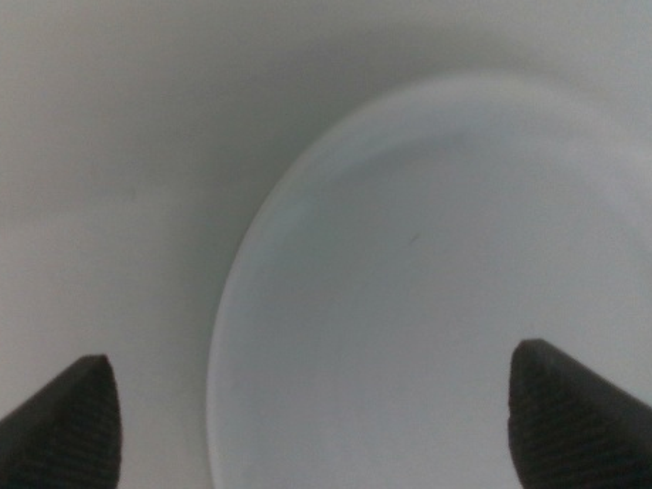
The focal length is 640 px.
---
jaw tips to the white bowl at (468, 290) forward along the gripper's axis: 3.9 inches
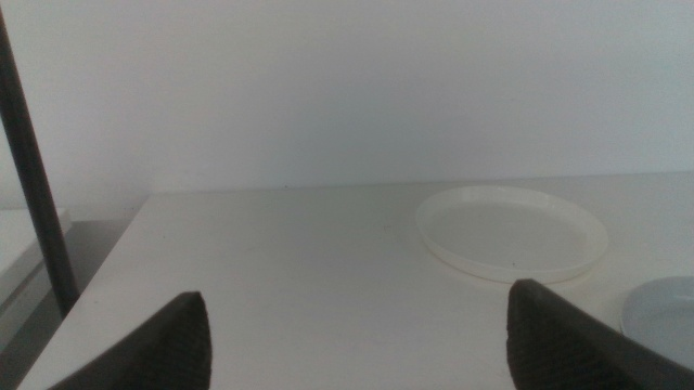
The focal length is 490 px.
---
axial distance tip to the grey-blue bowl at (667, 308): 9.8 inches
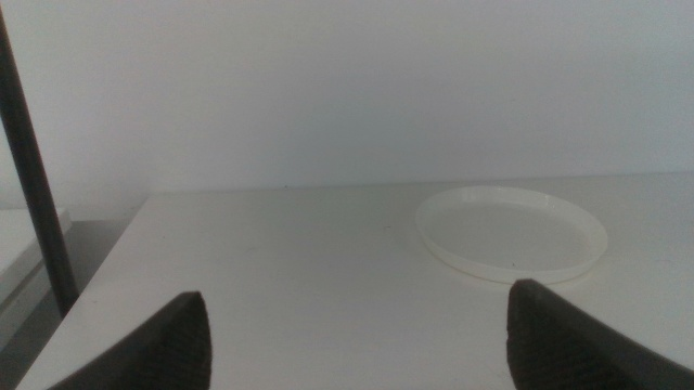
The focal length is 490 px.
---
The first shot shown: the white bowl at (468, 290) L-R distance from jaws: 2.2 inches to the right
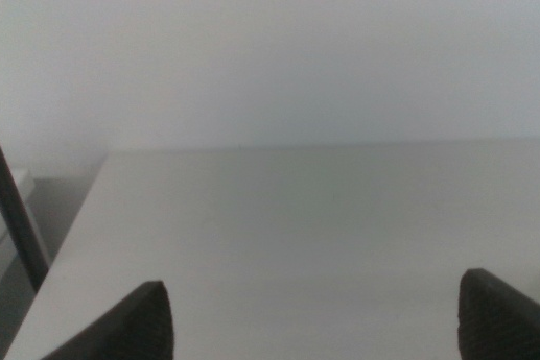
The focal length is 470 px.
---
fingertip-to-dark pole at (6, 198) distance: 15.6 inches
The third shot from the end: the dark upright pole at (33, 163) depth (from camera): 15.6 inches
